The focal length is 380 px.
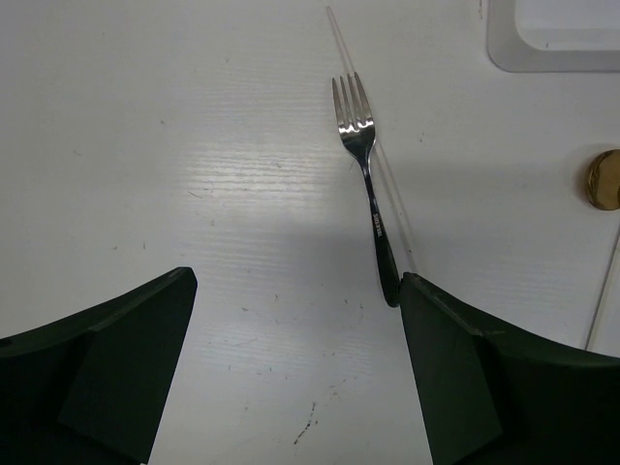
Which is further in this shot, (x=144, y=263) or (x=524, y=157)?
(x=144, y=263)

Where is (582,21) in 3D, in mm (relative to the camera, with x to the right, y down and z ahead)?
(175, -138, 243)

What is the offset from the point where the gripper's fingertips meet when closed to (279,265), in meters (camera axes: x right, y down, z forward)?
(-0.016, 0.005, 0.132)

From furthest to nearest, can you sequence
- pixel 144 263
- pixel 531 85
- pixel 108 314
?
pixel 144 263, pixel 531 85, pixel 108 314

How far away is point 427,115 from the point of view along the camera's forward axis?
0.852ft

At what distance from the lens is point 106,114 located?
27.8cm

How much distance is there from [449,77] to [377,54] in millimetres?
51

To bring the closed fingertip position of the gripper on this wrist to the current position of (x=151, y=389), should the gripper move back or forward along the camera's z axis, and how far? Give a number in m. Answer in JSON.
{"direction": "back", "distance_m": 0.037}

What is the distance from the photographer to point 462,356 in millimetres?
88

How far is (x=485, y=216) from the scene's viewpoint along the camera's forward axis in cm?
26.5

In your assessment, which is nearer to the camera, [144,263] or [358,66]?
[358,66]

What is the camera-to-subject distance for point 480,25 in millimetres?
250

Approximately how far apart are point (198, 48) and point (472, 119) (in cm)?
19.7

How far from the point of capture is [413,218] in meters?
0.269

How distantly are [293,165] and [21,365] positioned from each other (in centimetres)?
22.4

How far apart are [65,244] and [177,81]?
0.153 metres

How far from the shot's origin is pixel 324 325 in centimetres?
28.5

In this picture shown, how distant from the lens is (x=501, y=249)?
267 mm

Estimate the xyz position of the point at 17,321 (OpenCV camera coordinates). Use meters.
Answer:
(-0.237, 0.069, 0.305)

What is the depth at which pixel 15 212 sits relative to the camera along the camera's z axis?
0.963 ft

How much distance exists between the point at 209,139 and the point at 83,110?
0.321 ft

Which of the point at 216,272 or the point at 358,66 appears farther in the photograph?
the point at 216,272

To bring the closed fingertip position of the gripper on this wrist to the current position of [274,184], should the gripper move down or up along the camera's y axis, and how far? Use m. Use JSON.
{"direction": "up", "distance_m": 0.054}

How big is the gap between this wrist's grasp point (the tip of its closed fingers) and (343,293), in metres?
0.137

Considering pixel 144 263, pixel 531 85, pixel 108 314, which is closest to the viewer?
pixel 108 314

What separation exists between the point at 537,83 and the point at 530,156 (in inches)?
1.88

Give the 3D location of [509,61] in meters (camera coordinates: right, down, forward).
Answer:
(0.127, -0.111, 0.240)
